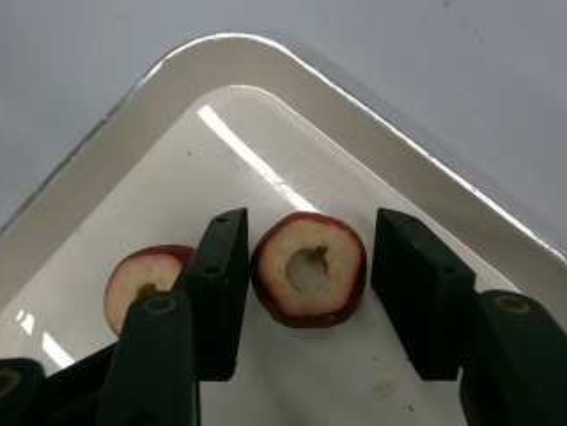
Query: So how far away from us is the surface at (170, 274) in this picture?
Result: I'd say 0.099 m.
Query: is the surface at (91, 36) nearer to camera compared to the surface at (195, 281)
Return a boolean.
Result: false
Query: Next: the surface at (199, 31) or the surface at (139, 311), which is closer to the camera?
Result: Pretty sure it's the surface at (139, 311).
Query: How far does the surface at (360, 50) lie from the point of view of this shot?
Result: Estimated at 0.132 m.
